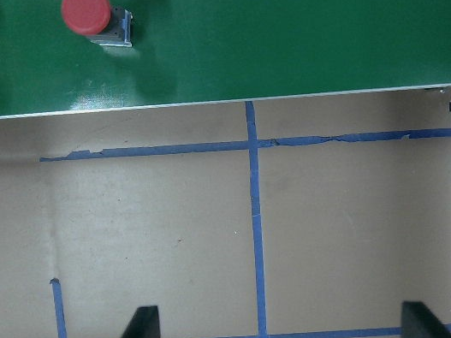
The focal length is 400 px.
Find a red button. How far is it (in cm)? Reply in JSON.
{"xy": [86, 8], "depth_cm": 31.4}
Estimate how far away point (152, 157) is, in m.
0.462
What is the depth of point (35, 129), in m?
0.457
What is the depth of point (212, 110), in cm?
45.6
